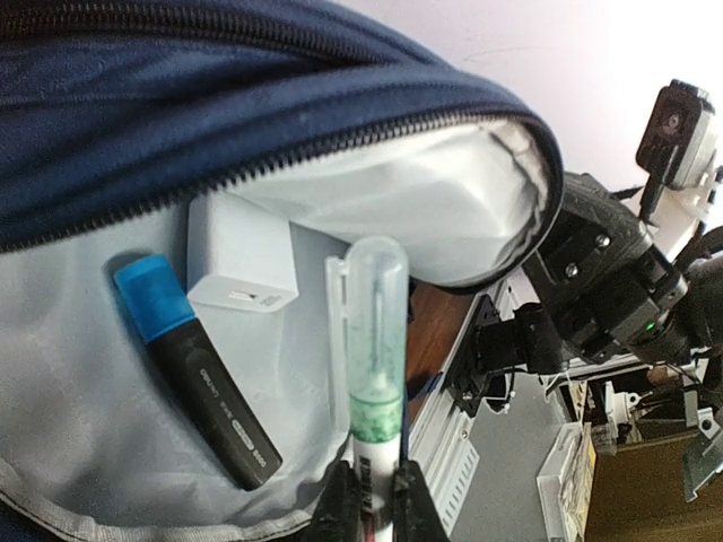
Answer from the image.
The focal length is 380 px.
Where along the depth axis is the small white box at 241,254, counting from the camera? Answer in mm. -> Approximately 160 mm.
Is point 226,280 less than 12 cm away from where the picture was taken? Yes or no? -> No.
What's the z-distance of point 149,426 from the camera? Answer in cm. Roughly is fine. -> Approximately 13 cm.
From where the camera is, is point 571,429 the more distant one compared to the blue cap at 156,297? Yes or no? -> Yes.
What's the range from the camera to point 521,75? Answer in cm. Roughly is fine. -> Approximately 48 cm.
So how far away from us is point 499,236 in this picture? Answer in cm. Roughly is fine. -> Approximately 14 cm.
